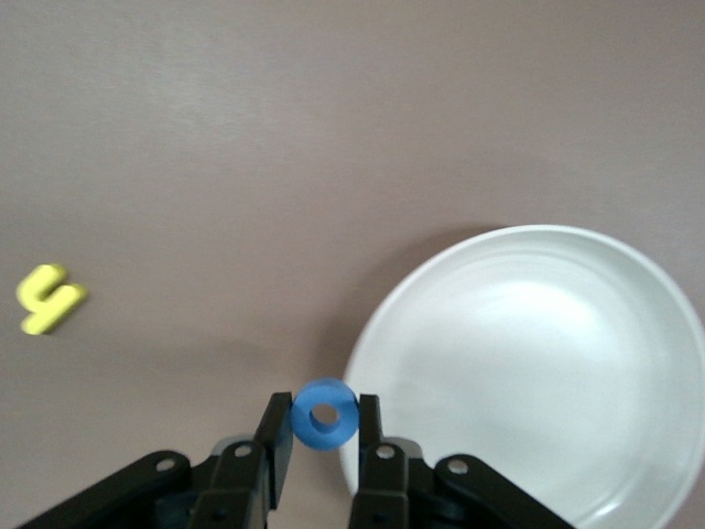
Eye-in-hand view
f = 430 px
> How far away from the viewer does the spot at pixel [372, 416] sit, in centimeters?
14.0 cm, roughly.
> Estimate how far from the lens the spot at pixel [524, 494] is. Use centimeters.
10.0 cm from the camera.
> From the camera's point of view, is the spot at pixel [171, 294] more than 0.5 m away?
No
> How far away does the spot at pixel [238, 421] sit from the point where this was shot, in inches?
9.3 in.
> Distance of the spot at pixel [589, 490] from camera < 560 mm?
Yes
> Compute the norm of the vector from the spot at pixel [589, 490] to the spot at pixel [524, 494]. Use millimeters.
Around 187 mm, point to point.
